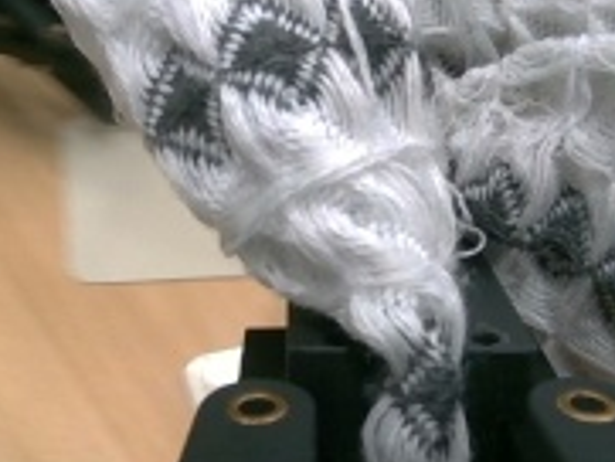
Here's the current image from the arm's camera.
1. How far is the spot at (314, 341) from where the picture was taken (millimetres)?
78 millimetres
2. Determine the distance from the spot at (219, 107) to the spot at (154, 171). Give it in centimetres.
24.2 centimetres
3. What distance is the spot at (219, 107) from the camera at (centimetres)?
7.9 centimetres
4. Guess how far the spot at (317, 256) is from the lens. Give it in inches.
3.1 inches
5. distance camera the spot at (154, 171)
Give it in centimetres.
31.4 centimetres
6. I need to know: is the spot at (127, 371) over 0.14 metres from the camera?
Yes
